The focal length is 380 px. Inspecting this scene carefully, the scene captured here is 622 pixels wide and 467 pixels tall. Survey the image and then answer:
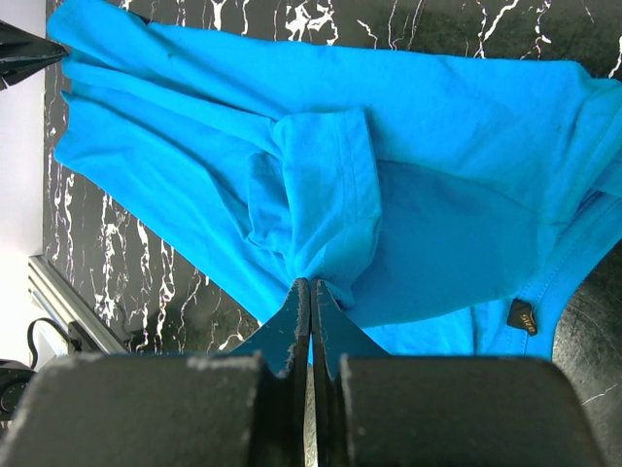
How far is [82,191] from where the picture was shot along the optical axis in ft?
1.80

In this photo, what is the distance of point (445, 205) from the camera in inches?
8.83

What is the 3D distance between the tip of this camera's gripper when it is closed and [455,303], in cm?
10.0

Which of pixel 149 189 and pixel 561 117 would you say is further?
pixel 149 189

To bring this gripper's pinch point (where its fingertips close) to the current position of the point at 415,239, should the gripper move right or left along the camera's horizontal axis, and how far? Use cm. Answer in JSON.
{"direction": "right", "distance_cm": 6.1}

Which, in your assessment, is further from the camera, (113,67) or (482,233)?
(113,67)

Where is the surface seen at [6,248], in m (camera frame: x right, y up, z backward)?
(-0.570, -0.020, -0.694)

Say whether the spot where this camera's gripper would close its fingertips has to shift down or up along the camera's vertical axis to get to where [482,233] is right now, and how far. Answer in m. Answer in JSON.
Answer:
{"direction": "up", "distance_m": 0.021}

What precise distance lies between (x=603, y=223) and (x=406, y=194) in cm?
10.1

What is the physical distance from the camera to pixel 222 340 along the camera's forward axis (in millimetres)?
390

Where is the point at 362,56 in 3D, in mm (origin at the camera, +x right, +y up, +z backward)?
(32, 118, -248)

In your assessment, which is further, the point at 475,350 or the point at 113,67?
the point at 113,67

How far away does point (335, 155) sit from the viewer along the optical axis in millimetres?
234

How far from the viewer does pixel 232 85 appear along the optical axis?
1.041ft

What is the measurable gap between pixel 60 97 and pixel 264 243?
46.6cm

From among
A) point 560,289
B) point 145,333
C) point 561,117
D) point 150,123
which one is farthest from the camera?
point 145,333

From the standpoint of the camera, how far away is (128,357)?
0.113 feet

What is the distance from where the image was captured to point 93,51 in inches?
17.04

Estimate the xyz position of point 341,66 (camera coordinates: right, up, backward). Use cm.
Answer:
(1.8, 11.6, -25.8)

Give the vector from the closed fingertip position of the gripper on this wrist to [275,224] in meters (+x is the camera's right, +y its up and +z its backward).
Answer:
(-0.029, 0.030, -0.149)

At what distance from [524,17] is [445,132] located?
0.226 ft

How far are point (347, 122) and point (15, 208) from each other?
70.5 cm

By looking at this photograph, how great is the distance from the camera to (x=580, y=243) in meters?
0.19

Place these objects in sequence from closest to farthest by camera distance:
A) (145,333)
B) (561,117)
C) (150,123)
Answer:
1. (561,117)
2. (150,123)
3. (145,333)

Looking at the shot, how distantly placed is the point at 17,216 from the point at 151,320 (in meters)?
0.42

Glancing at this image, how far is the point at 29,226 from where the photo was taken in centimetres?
70.5

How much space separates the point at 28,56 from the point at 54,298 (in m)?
0.40
